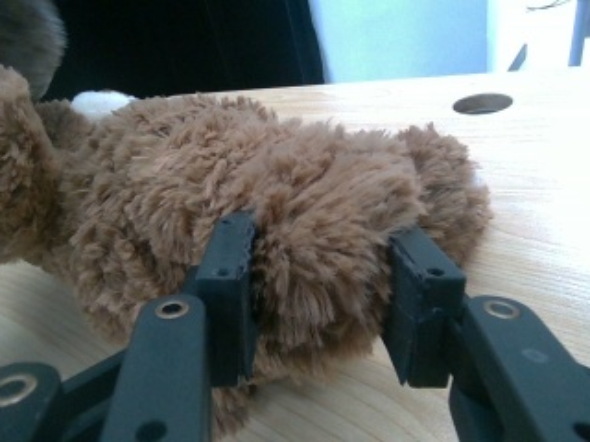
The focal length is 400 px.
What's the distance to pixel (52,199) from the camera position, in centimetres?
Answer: 16.7 centimetres
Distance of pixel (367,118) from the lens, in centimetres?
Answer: 41.2 centimetres
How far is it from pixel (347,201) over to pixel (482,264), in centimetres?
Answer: 15.3 centimetres
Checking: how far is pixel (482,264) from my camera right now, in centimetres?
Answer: 21.4 centimetres
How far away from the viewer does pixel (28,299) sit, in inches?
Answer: 11.2 inches
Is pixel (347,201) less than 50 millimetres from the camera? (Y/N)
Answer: N
